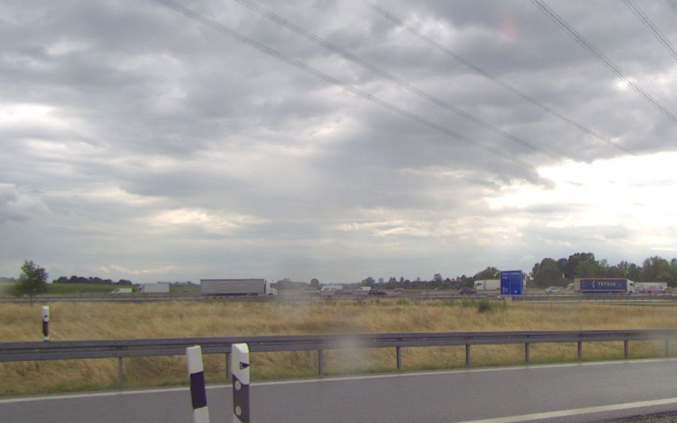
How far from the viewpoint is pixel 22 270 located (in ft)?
263

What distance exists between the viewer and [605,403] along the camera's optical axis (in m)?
7.98

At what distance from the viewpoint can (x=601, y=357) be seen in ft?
50.8

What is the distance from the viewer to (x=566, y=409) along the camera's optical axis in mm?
7670

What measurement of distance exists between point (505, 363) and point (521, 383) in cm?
379

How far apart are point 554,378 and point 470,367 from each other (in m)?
2.67

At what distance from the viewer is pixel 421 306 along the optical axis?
4880 cm

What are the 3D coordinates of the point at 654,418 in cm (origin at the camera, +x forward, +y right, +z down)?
(736, 384, 240)

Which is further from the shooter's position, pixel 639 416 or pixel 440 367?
pixel 440 367

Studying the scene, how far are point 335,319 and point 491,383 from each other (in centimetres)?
2918

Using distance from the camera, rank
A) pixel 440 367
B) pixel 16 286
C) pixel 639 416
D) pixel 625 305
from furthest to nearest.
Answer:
1. pixel 16 286
2. pixel 625 305
3. pixel 440 367
4. pixel 639 416

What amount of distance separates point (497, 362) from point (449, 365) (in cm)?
139

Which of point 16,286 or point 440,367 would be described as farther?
point 16,286

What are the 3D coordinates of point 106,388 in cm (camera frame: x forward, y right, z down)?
(1009, -369, 272)

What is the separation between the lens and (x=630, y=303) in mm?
69858

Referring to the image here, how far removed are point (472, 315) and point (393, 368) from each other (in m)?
28.6

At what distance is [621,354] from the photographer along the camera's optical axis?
1613 centimetres

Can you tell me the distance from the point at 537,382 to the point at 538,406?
3.03 m

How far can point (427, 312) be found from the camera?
42.7m

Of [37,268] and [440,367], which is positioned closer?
[440,367]

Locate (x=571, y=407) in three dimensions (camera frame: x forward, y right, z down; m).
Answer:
(7.84, 2.99, 2.41)

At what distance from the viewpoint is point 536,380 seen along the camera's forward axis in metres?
10.7

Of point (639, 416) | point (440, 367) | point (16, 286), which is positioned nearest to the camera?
point (639, 416)
